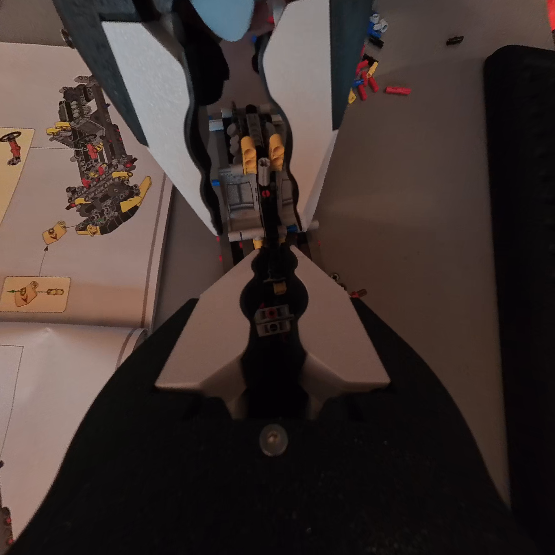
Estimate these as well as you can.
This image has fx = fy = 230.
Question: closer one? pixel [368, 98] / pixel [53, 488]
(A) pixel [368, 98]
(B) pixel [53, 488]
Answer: (B) pixel [53, 488]

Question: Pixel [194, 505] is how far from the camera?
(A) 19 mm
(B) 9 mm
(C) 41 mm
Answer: (C) 41 mm

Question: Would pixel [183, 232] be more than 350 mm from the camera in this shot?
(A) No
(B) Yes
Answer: (A) No

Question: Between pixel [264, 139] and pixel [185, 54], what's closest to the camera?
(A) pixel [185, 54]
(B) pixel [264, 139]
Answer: (A) pixel [185, 54]

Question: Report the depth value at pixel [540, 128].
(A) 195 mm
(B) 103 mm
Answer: (A) 195 mm

